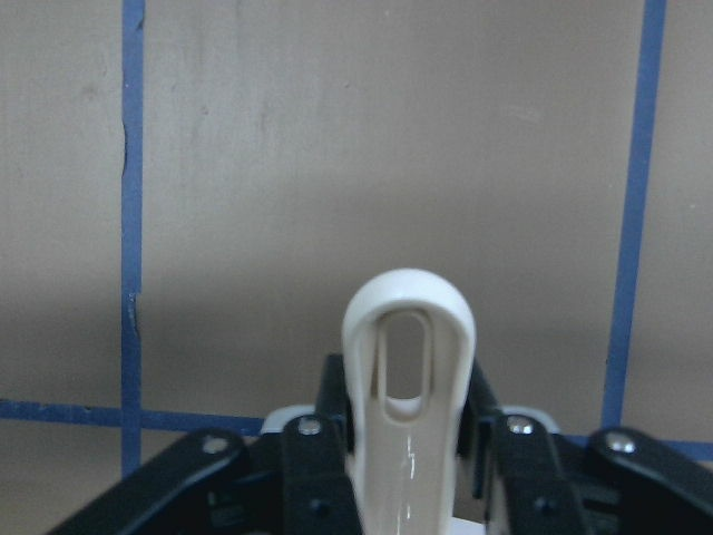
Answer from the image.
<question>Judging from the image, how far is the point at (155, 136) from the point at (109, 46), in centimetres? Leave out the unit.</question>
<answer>4.9</answer>
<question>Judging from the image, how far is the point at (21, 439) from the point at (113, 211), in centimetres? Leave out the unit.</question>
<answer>12.8</answer>
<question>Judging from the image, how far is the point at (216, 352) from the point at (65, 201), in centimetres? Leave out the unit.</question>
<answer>10.7</answer>
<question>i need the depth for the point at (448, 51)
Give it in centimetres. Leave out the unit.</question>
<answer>24.8</answer>
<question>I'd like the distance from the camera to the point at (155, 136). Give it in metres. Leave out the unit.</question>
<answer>0.255</answer>
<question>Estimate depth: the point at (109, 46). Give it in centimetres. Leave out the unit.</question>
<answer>25.2</answer>
